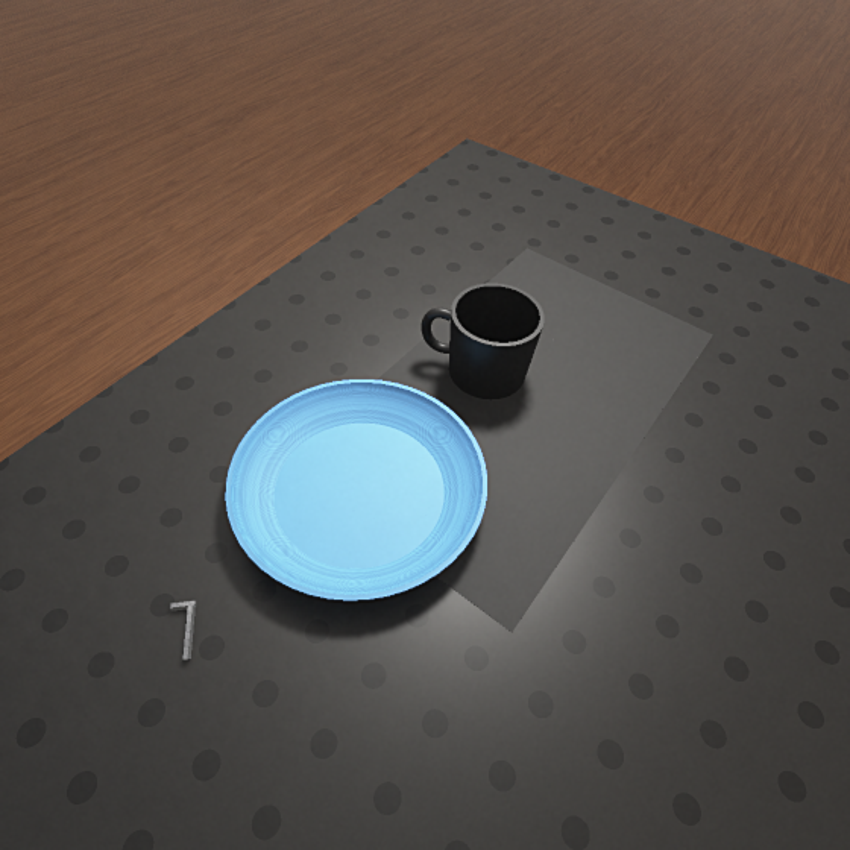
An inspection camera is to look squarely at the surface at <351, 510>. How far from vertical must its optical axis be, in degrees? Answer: 0°
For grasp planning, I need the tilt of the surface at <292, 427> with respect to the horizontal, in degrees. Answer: 33°
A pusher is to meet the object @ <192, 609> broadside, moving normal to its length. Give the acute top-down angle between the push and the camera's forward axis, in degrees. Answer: 81°
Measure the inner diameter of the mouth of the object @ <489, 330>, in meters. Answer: 0.08 m
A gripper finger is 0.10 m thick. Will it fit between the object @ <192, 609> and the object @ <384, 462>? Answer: No
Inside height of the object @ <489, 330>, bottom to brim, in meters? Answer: 0.07 m
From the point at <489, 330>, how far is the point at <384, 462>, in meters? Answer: 0.19 m
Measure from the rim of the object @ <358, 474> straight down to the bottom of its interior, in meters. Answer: 0.02 m
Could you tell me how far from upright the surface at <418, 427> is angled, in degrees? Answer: 60°
